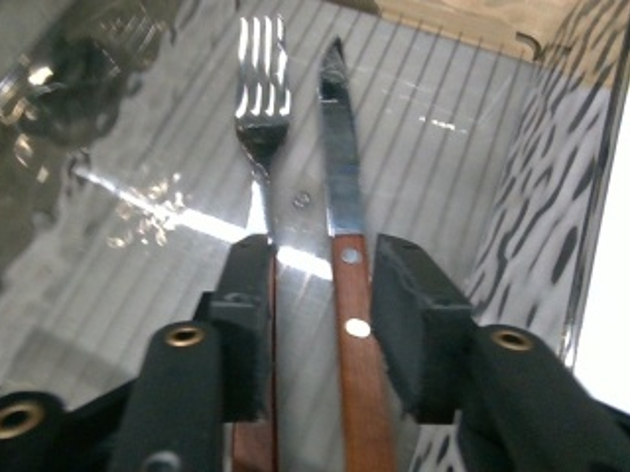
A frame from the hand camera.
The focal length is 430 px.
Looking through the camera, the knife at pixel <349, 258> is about 16.8 centimetres away.
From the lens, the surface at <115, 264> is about 16.8 centimetres away.
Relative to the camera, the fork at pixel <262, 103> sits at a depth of 19.5 centimetres.
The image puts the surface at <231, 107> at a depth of 19.7 centimetres.
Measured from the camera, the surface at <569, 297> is 10.4 centimetres away.
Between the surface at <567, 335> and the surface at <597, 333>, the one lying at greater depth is the surface at <597, 333>.
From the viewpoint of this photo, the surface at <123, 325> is 16.0 centimetres away.
